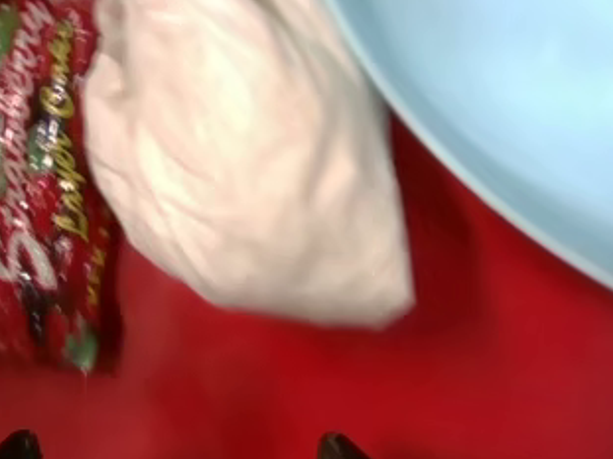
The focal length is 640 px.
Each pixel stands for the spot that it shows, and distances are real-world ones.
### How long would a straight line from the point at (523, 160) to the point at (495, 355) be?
32 mm

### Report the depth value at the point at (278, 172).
77 mm

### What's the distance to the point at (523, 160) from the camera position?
103 mm

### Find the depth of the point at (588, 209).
103 mm

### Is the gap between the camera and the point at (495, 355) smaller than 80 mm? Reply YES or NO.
NO

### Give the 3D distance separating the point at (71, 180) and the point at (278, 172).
35 mm

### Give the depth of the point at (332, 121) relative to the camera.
79 mm

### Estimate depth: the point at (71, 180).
92 mm

